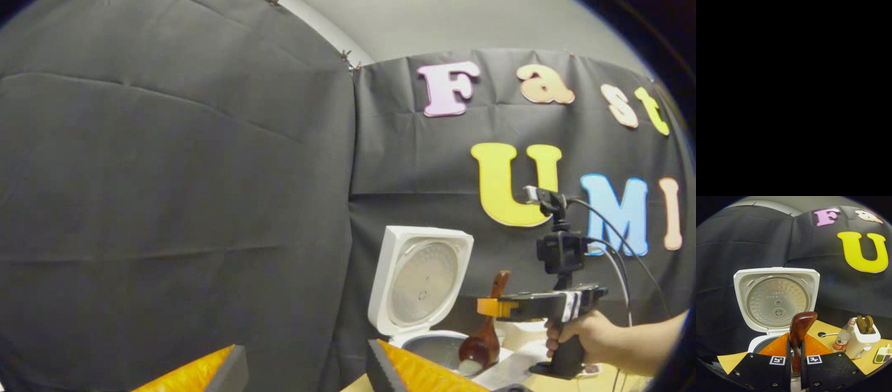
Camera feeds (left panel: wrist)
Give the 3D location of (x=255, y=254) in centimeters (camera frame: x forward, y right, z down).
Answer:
(70.2, -26.0, 18.4)

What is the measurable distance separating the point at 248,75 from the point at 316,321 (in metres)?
1.013

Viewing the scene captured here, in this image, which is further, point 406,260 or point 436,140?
point 436,140

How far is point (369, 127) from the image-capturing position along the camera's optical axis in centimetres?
120.7

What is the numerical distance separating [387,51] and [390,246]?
2.984 meters

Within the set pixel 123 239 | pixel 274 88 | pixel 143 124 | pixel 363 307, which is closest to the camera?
pixel 123 239

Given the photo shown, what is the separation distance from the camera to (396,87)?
118.5 cm

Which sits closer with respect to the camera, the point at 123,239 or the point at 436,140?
the point at 123,239

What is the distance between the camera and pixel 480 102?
96.1cm

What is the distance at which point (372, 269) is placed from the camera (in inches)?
40.36

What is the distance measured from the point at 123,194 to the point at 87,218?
9.2 cm

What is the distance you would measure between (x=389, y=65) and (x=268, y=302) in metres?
1.349

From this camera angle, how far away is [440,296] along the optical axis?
22.05 inches

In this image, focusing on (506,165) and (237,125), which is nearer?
(237,125)

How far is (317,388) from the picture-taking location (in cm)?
91.7

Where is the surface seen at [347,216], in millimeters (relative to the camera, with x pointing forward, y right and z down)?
(1120, -1, 93)

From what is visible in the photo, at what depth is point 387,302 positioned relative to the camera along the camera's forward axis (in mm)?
486

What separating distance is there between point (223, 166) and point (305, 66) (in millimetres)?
634

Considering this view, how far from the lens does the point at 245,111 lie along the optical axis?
678mm

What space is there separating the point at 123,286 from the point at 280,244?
49.4cm

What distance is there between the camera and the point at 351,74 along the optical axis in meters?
1.299

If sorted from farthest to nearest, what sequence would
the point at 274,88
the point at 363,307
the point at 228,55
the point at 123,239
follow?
1. the point at 363,307
2. the point at 274,88
3. the point at 228,55
4. the point at 123,239

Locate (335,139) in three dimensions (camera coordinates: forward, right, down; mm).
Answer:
(1097, -45, -270)
